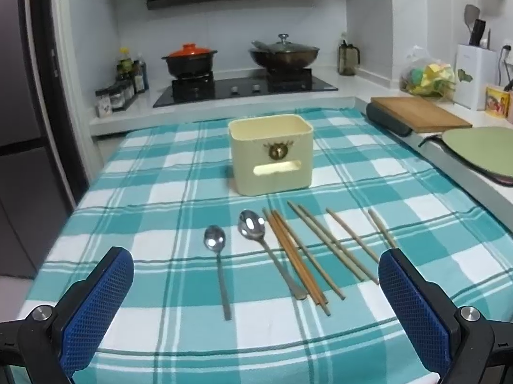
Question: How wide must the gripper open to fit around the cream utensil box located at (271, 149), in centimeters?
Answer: That'd be about 16 cm.

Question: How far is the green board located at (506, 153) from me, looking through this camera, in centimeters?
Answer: 52 cm from the camera.

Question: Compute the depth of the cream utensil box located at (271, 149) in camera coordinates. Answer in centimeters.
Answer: It's about 55 cm away.

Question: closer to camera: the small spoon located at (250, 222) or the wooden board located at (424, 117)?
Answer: Closer: the small spoon

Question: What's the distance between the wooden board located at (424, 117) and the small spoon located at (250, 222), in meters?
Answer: The distance is about 0.61 m.

